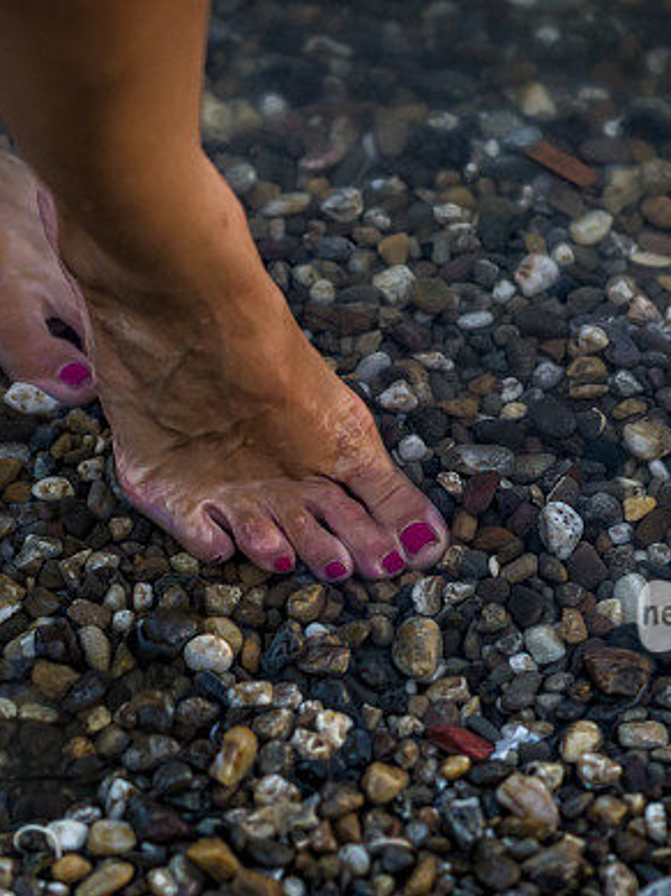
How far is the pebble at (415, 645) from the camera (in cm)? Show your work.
Endpoints: (418, 615), (418, 682)
Physical size ≈ 8.8 cm
Apparent size = 682 − 615 = 67 px
Focal length ≈ 1640 px
Distance from the camera = focal length × physical size / apparent size = 1640 × 8.8 / 67 = 215.4 cm
